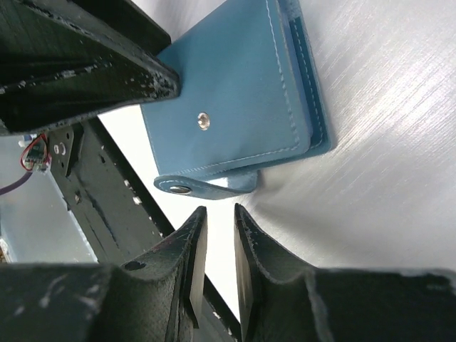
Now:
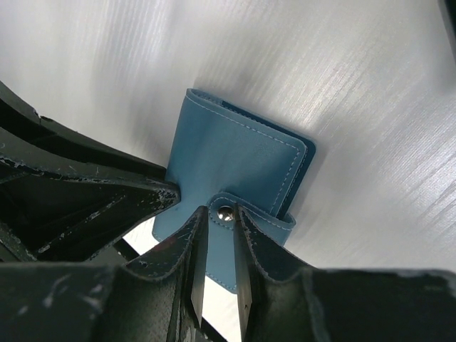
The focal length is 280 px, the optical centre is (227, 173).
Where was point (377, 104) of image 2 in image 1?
out of view
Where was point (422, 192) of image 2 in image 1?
out of view
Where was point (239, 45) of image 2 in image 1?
out of view
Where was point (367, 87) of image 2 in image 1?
out of view
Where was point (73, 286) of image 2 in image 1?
on the gripper
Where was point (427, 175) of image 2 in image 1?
out of view
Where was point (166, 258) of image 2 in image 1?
on the gripper
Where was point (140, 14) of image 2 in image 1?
out of view
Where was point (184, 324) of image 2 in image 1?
on the gripper
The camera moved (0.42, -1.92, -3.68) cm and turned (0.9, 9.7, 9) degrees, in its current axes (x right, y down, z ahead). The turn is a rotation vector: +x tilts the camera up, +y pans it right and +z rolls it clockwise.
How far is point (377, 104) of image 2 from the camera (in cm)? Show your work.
Match in image 1: out of view, so can't triangulate
Depth ~ 12.2 cm
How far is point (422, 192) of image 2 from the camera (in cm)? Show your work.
Match in image 1: out of view, so can't triangulate
Depth ~ 12.3 cm
